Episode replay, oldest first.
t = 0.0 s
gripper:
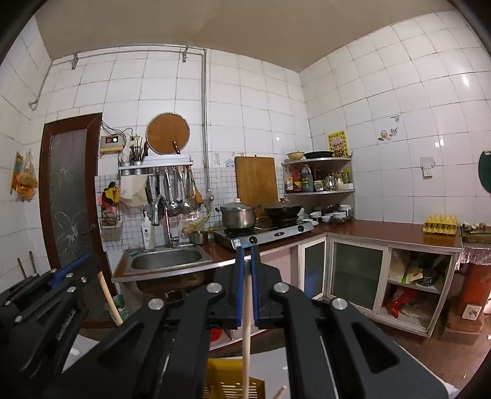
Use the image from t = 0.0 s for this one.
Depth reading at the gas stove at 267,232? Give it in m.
1.26 m
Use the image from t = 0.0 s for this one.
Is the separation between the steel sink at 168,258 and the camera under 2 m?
Yep
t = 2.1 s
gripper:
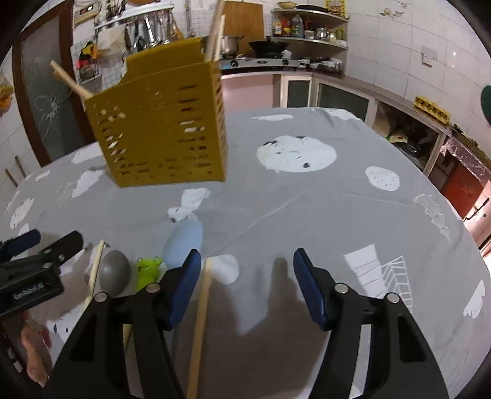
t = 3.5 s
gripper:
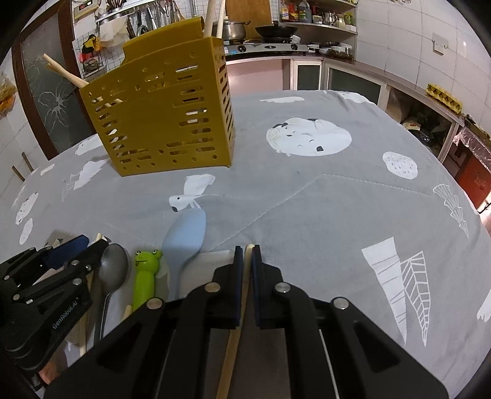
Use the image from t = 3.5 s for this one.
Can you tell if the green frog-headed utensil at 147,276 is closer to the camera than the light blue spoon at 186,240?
Yep
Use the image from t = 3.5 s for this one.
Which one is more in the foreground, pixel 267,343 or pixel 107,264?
Pixel 267,343
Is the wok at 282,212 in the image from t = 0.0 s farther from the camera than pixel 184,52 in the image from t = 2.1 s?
Yep
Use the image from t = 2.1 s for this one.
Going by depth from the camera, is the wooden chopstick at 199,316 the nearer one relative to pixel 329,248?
Yep
